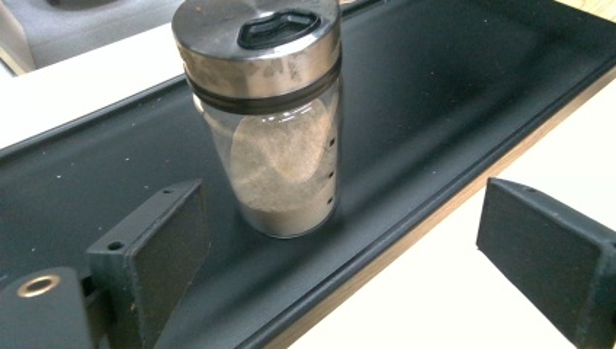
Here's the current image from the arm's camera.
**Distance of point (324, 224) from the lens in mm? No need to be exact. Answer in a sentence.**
Looking through the camera, point (324, 224) is about 166 mm away.

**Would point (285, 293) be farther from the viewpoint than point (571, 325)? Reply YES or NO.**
YES

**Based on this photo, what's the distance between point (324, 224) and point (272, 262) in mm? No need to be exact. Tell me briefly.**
Straight-line distance, point (324, 224) to point (272, 262): 33 mm.

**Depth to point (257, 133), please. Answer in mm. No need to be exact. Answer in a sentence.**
Judging by eye, point (257, 133) is 108 mm from the camera.

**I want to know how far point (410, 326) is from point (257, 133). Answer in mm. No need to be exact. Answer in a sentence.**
The vector from point (410, 326) to point (257, 133) has a length of 107 mm.

